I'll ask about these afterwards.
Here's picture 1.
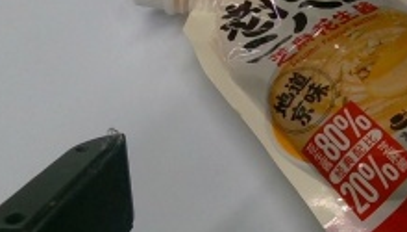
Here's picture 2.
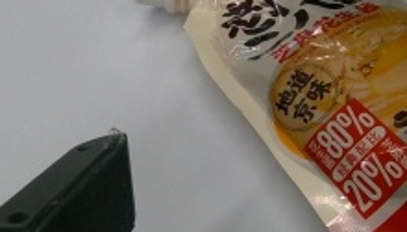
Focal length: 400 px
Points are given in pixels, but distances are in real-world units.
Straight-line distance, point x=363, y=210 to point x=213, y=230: two inches.
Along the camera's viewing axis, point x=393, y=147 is four inches out.
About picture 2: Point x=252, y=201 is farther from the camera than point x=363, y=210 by one inch.
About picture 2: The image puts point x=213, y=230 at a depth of five inches.
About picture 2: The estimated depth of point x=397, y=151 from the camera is four inches.
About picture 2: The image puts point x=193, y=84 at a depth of six inches.
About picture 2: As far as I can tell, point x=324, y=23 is six inches from the camera.
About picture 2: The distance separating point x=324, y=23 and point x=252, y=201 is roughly three inches.
